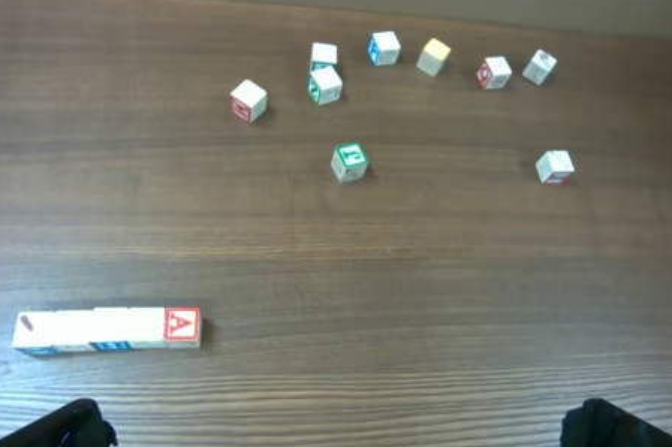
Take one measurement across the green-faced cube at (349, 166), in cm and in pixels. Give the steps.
True size ≈ 4.2 cm
Edges: (349, 144), (349, 181)
Apparent size = 181 - 144 = 37 px
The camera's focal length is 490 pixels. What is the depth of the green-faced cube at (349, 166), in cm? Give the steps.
Depth = focal length * true size / apparent size = 490 * 4.2 / 37 = 55.6 cm
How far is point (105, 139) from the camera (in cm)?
52.8
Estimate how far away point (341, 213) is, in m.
0.54
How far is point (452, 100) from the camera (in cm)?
64.3
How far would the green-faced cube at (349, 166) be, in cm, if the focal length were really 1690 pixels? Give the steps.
Depth = focal length * true size / apparent size = 1690 * 4.2 / 37 = 191.8 cm
